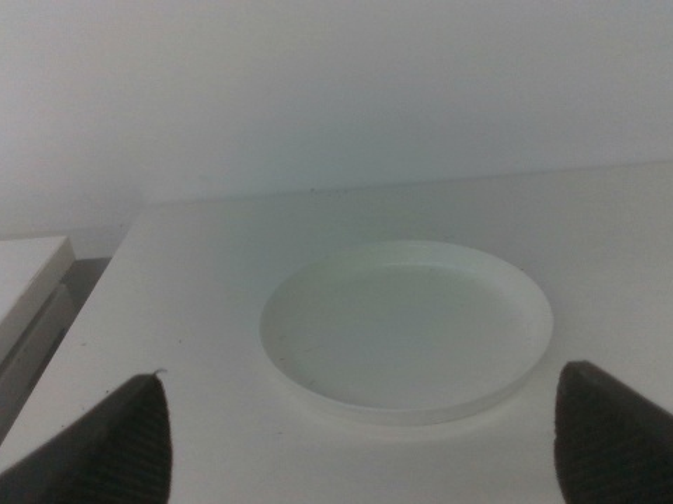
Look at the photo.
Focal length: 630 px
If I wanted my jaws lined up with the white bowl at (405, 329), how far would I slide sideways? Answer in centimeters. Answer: Best guess: 3.7 centimeters right.
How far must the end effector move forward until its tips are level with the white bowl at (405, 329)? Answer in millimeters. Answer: 263 millimeters from the fingertips.
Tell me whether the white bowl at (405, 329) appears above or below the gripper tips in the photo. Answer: The white bowl at (405, 329) appears above the gripper tips in the photo.
